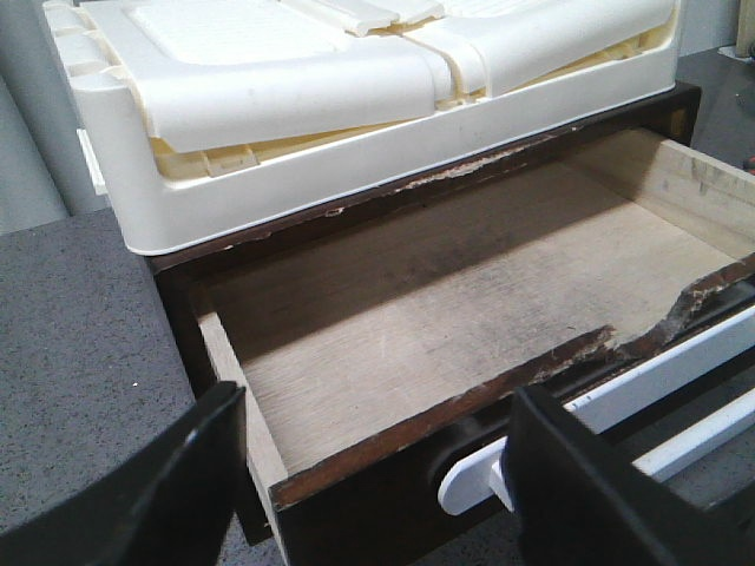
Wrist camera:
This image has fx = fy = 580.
(1) How far does the hand need to go straight ahead to be even with the cream plastic crate at (x=296, y=106)?
Solution: about 0.158 m
(2) The cream plastic crate at (x=296, y=106) — how much sideways and how much up or down to line up?
Solution: left 0.032 m / up 0.046 m
(3) lateral delta fingertips to the white handle at (x=614, y=395)
Solution: right 0.091 m
(4) How far are the pincers' tips from the drawer at (x=448, y=296)?
Solution: about 0.232 m
